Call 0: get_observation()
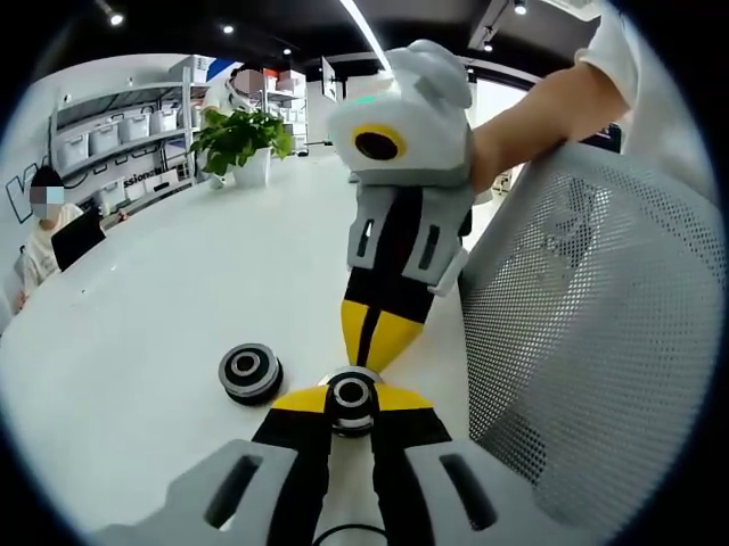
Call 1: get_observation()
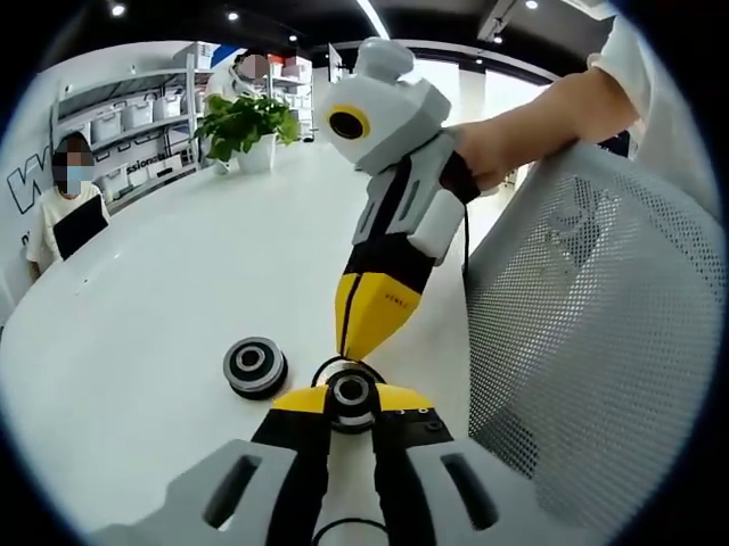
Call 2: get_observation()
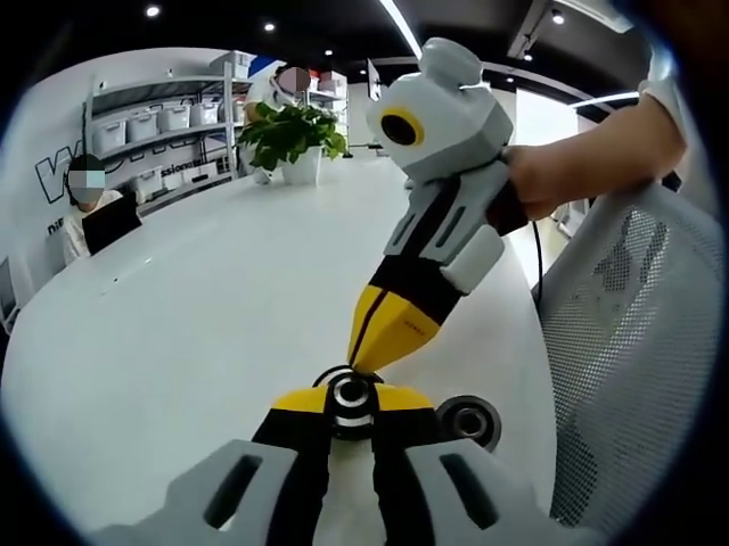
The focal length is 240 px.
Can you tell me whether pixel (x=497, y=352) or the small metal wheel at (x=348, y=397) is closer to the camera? The small metal wheel at (x=348, y=397), I think.
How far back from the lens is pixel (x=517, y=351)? That's 15.9 centimeters.
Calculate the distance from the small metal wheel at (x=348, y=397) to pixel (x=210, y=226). Just about 48.2 centimeters.
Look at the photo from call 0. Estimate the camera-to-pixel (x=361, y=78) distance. Close to 425.4 centimeters.
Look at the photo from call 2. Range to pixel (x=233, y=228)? 41.5 centimeters, roughly.
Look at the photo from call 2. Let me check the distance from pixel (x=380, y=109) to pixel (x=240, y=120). Straight line: 273.8 centimeters.
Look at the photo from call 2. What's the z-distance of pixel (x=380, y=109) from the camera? Around 11.2 centimeters.
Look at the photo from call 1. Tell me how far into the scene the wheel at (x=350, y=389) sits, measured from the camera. I'd say 12.5 centimeters.
